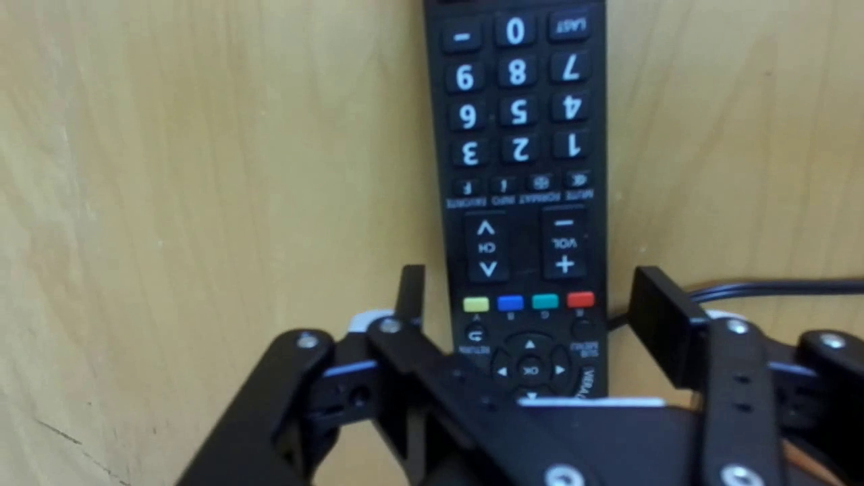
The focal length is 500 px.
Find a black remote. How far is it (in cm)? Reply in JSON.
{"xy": [517, 49], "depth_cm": 13.6}
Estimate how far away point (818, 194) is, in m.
0.17
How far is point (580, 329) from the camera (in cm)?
15.4
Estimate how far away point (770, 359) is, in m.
0.12
